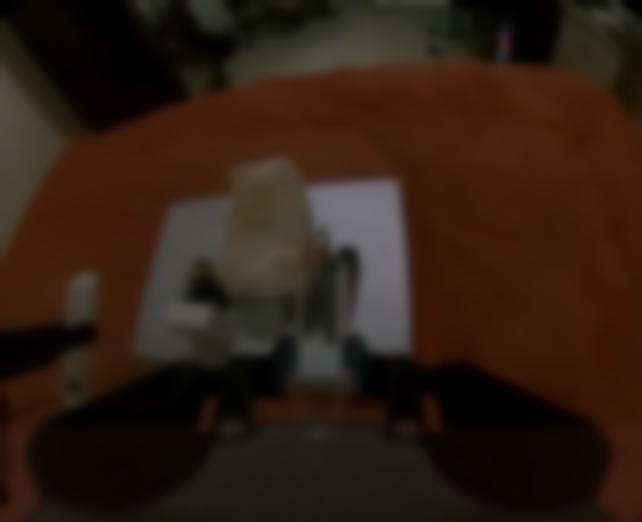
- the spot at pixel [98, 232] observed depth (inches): 19.9
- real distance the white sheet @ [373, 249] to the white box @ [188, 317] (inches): 8.7
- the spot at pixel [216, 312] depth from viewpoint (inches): 11.5
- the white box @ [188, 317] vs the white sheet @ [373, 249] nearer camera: white box
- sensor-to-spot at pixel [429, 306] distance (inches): 12.7
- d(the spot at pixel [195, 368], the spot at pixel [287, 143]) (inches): 19.1
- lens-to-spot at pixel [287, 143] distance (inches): 19.4
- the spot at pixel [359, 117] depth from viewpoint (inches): 19.3
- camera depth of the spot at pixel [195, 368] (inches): 3.4
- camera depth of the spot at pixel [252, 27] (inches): 73.7
